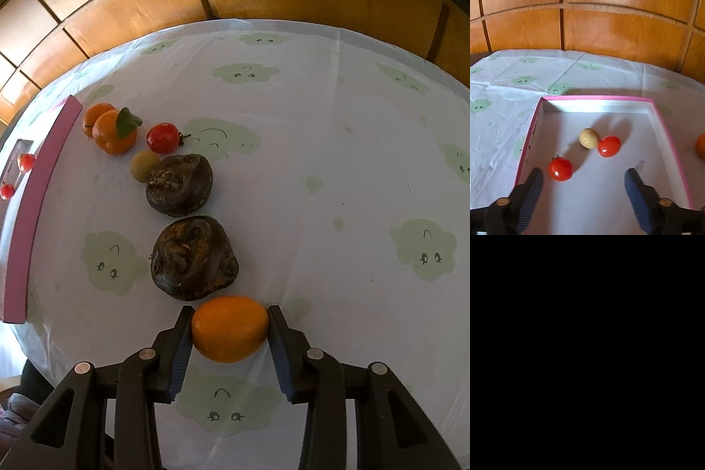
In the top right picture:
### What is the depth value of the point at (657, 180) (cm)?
approx. 18 centimetres

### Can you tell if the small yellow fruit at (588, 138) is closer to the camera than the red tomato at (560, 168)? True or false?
false

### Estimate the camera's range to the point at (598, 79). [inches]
approx. 14 inches

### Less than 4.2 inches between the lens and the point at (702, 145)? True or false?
false

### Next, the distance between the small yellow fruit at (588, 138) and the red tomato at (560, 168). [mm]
approx. 54 millimetres

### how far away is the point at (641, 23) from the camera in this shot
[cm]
approx. 37 centimetres

